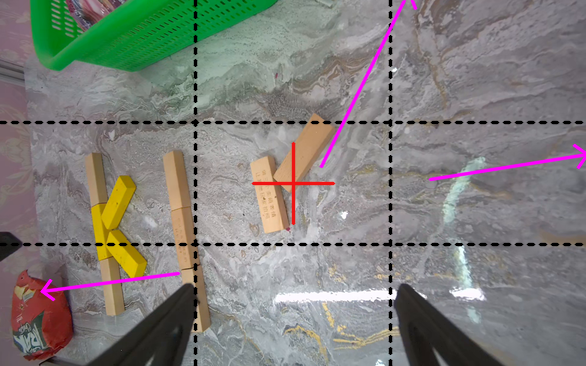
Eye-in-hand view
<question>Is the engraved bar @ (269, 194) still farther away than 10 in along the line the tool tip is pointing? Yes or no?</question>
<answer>no</answer>
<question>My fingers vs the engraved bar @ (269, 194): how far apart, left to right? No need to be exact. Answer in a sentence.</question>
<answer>Seen from the wrist camera, the engraved bar @ (269, 194) is offset from the fingertips by 1 in to the left.</answer>
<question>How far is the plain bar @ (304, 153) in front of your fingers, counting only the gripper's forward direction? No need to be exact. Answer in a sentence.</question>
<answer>Counting only the direction the gripper points, the plain bar @ (304, 153) is ahead of the jaw tips by 5 in.</answer>
